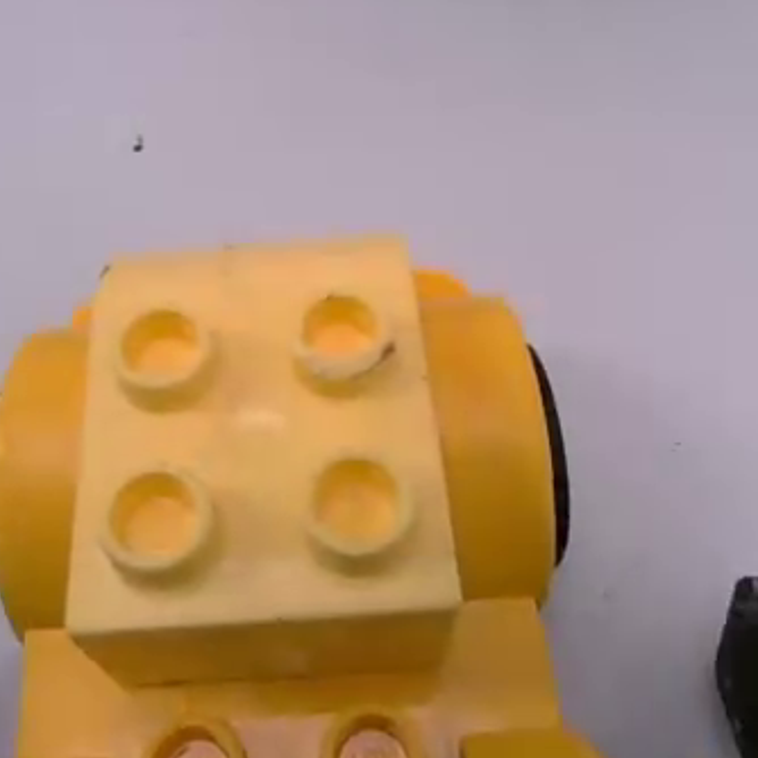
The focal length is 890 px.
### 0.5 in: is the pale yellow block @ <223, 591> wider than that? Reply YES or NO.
YES.

